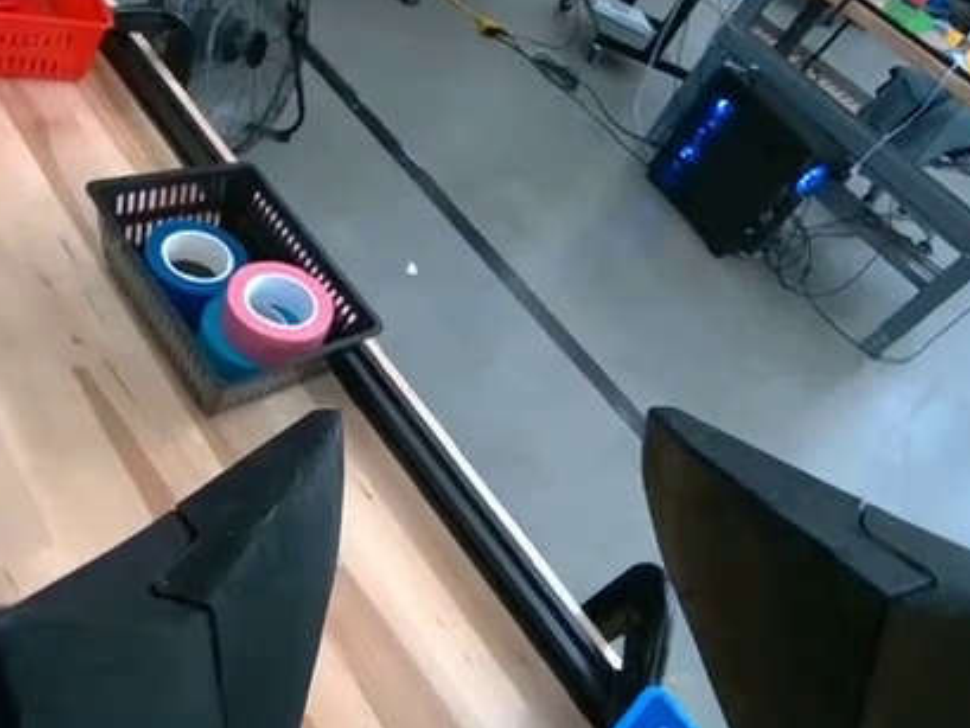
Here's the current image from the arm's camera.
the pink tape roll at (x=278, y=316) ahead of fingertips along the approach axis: 32 centimeters.
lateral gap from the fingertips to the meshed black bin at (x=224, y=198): Left: 15 centimeters.
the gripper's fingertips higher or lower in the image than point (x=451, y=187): Lower.
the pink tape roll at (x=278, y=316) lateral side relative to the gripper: Left.
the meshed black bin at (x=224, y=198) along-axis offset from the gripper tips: 40 centimeters.
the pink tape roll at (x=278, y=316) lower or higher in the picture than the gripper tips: Higher.
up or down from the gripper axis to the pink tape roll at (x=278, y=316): Down.
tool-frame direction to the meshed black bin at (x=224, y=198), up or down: Down.
